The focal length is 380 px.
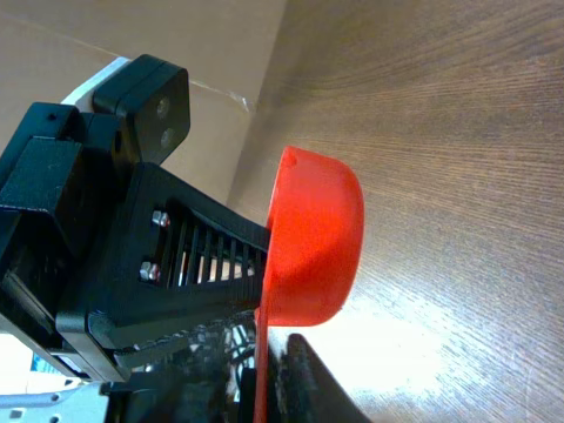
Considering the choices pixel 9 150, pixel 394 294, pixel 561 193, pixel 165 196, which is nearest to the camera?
pixel 9 150

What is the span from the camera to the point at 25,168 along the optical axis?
98 mm

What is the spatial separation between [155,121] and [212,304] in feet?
0.313

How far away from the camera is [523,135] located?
0.741 ft

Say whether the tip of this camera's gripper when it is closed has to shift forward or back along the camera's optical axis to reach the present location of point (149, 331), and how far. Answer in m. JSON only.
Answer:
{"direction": "forward", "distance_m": 0.020}

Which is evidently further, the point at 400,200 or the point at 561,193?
the point at 400,200

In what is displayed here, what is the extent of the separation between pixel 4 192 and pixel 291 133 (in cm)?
50.7

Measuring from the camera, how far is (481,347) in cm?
21.6

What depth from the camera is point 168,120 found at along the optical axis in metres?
0.185

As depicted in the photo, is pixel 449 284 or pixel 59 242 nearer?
pixel 59 242

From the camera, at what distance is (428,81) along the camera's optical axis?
0.317m

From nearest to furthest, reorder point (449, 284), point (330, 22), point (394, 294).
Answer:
1. point (449, 284)
2. point (394, 294)
3. point (330, 22)

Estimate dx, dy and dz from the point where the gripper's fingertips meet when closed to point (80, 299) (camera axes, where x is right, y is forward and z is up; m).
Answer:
(-0.053, 0.014, 0.009)

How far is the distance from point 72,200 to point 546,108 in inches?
9.42

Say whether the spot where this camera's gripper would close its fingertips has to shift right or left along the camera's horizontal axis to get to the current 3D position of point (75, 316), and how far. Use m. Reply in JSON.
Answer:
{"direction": "left", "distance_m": 0.053}

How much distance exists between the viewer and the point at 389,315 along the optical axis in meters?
0.289

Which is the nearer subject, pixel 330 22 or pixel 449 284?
pixel 449 284

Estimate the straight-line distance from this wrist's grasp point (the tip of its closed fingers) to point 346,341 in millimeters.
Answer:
254

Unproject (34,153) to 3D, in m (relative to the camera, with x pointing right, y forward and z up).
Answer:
(-0.069, 0.102, 0.016)

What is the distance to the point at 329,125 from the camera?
467mm

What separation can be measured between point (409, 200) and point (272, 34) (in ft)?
2.135

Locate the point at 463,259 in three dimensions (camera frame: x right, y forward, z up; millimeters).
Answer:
(112, 242, -29)

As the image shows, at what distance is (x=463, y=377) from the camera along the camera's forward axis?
0.221m

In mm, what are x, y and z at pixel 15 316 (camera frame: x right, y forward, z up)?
(-73, 100, -29)

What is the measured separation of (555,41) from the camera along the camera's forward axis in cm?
22.3

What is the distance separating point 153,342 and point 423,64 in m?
0.309

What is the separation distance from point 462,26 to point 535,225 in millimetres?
172
